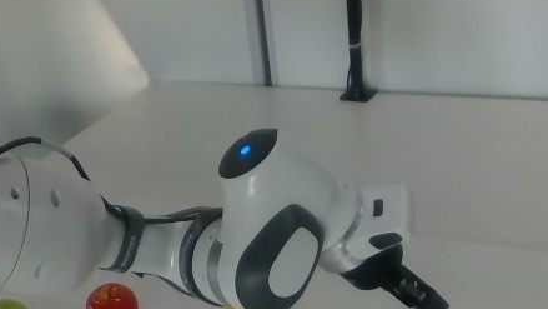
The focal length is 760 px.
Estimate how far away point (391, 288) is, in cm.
87.1
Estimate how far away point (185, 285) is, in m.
0.791
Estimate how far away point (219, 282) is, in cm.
73.1
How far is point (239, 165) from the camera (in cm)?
71.9
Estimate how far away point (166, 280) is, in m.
0.804
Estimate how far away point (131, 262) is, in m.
0.753
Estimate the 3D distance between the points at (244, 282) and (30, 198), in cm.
22.4
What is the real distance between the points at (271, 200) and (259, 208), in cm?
1.4
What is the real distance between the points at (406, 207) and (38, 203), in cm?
38.1
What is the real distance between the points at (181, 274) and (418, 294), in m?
0.264
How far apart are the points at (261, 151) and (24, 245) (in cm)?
24.9
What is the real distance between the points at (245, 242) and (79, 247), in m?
0.181
